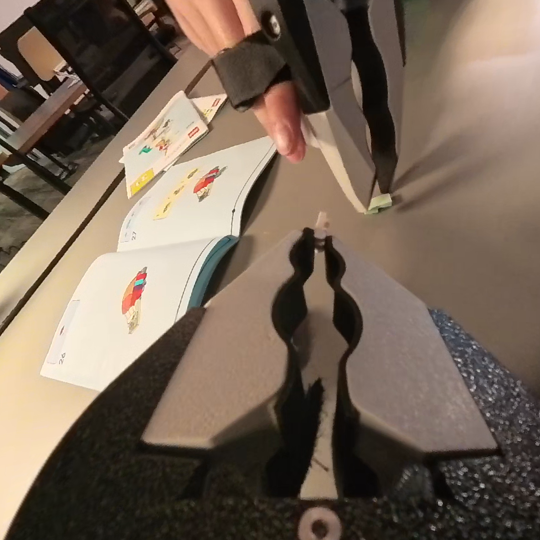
Q1. Is it the case that the spot at pixel (31,52) lies farther from the camera than the spot at pixel (236,168)? Reply YES or NO.
A1. YES

Q2. In the actual world, the spot at pixel (483,506) is how far from the spot at pixel (86,367) in cm?
A2. 30.0 cm

Q3. Quick one: depth of the spot at pixel (391,376) in cm?
A3. 7.4 cm

